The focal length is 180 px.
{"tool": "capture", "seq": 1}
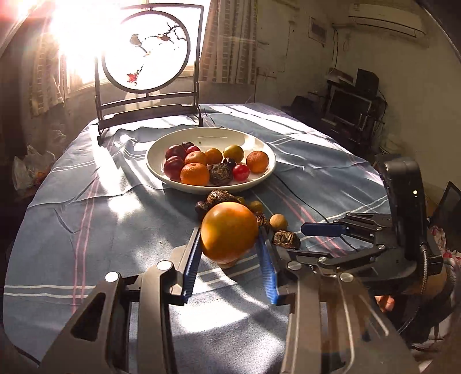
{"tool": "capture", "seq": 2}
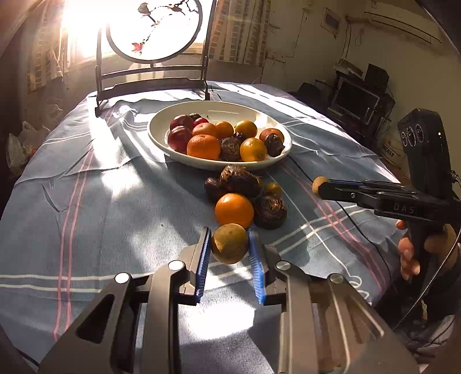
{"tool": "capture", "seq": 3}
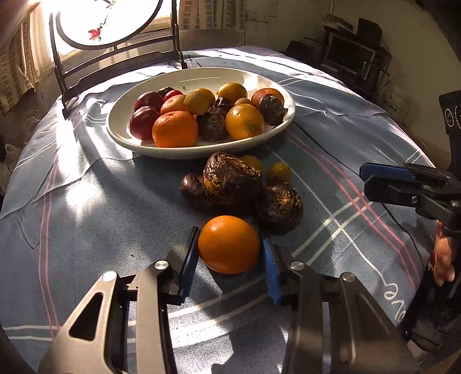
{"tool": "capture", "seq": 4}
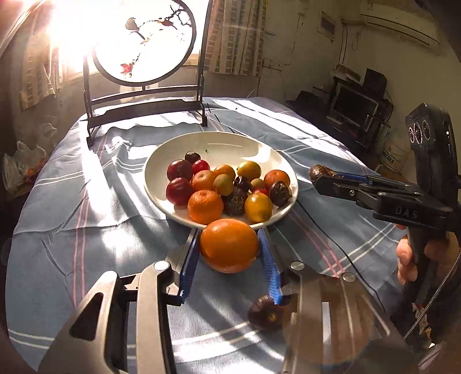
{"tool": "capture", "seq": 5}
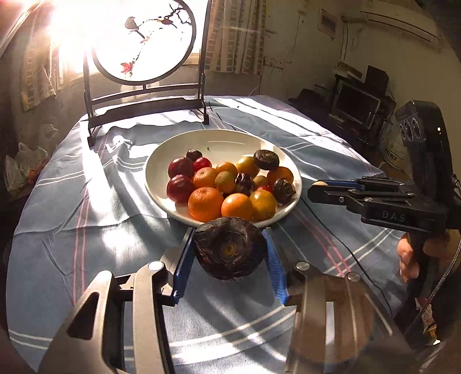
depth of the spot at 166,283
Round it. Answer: The spot at 166,283 sits about 7 centimetres away.
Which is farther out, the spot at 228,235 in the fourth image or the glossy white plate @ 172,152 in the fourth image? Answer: The glossy white plate @ 172,152 in the fourth image, by depth.
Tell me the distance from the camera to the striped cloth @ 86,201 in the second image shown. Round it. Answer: 17 centimetres.
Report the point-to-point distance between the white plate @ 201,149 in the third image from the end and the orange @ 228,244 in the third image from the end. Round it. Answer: It comes to 8 centimetres.
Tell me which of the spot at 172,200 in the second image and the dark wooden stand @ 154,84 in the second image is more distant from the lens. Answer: The more distant is the dark wooden stand @ 154,84 in the second image.
